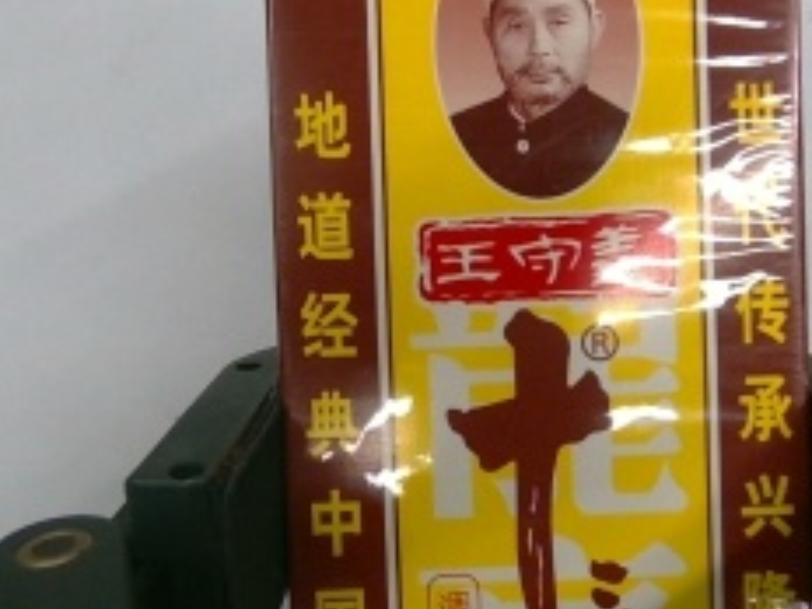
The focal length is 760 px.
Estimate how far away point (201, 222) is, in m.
0.156
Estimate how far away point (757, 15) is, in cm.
7.7
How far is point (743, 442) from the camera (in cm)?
8.0
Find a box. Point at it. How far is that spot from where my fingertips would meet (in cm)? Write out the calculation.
Where the fingertips would meet: pixel (527, 407), depth ≈ 11.4 cm
Box: pixel (537, 148), depth ≈ 7.8 cm
Forward = object depth − fingertip depth = 7.8 − 11.4 = -3.6 cm
Right of the fingertips ≈ -0.2 cm
Down from the fingertips ≈ -2.9 cm
Straight-line distance = √(forward² + right² + down²) = √((-3.6)² + (-0.2)² + (-2.9)²) = 4.6 cm
